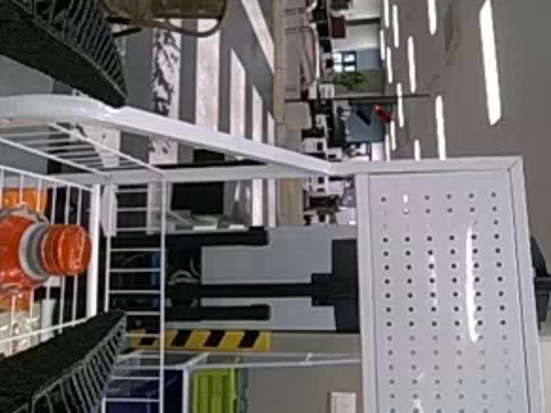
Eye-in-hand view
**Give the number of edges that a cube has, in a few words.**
Twelve edges.

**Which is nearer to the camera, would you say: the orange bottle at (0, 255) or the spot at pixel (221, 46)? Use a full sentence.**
From the camera's viewpoint, the closer of the orange bottle at (0, 255) and the spot at pixel (221, 46) is the orange bottle at (0, 255).

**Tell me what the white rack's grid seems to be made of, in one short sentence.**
It seems to be made of white-coated metal wire.

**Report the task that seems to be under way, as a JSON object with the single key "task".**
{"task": "picking up or placing a bottle at a wire rack"}

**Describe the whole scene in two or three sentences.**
The view is turned on its side and shows a white wire rack with a perforated white panel in a large indoor space. Black, ridged gripper fingers reach in from the left edge near an orange bottle. Windows, ceiling lights and office-like furniture are visible in the background.

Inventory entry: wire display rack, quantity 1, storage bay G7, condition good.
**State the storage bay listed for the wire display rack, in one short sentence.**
The wire display rack is listed in storage bay G7.

